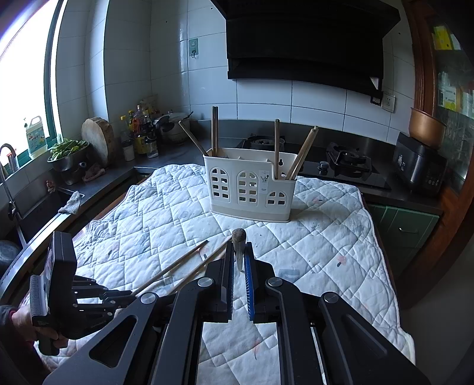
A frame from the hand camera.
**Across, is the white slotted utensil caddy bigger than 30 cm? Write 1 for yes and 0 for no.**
0

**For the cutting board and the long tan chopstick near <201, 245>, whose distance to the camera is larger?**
the cutting board

